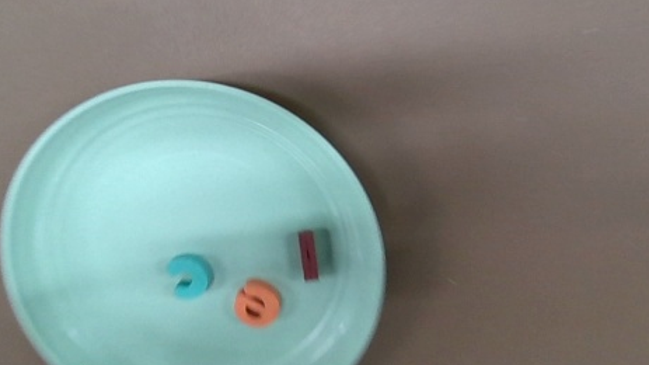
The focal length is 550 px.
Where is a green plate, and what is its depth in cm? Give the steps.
Location: (79, 201)
Opposite edges: (0, 259), (384, 259)
Span in the image = 384 - 0 = 384 px
Physical span ≈ 19.7 cm
Distance = focal length × physical span / span in the image = 550 × 19.7 / 384 = 28.2 cm
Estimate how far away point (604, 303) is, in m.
0.302
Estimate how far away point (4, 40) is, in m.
0.273
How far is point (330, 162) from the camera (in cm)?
26.1
